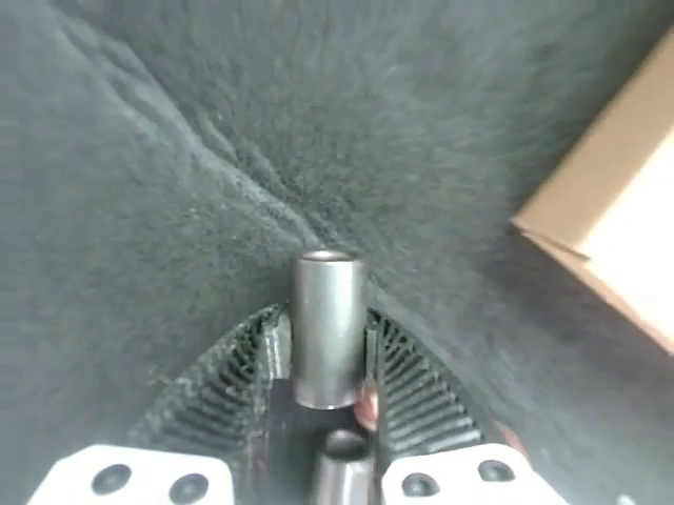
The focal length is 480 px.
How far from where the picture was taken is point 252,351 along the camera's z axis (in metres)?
0.110

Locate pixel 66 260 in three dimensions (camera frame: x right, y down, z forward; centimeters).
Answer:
(-8.7, 0.5, 15.8)

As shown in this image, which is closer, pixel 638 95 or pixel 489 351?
pixel 638 95

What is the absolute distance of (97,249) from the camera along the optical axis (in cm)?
15.7

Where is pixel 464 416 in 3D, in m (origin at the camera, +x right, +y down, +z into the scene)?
(0.025, 0.032, 0.090)

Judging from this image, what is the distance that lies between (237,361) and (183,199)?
0.067 m

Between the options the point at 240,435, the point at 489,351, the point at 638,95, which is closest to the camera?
the point at 240,435

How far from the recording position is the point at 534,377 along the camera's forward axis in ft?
0.514

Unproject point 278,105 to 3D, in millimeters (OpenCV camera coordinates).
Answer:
(-16, -42, 143)

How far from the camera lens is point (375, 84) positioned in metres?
0.142

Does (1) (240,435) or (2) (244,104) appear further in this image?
(2) (244,104)

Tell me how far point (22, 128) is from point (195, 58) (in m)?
0.059

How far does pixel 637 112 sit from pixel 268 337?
0.115 m

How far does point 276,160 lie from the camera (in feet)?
0.486

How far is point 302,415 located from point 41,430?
0.093 metres

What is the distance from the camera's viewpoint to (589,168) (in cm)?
13.3

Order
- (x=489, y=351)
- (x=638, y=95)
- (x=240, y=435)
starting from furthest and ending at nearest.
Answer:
(x=489, y=351) → (x=638, y=95) → (x=240, y=435)

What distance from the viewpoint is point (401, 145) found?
0.145 meters

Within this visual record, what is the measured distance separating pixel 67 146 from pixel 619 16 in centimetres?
17.0

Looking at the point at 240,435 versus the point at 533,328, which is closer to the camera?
the point at 240,435

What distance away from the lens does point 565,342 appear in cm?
15.2

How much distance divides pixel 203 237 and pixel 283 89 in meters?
0.053

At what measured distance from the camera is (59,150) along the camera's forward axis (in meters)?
0.151
